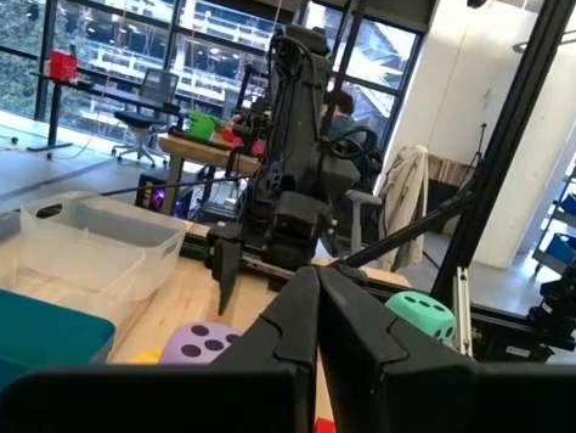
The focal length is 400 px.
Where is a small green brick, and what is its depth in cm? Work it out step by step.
Location: (421, 310)
Edge pixels: (397, 294), (454, 332)
Size in the image = √((454 - 397)² + (332 - 294)²) = 69 px
Actual size ≈ 9.2 cm
Distance = focal length × actual size / size in the image = 400 × 9.2 / 69 = 53.3 cm
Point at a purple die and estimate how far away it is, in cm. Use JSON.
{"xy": [202, 339], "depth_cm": 35.0}
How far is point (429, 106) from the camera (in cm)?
411.9
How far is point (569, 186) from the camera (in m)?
3.979
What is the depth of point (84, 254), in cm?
51.8
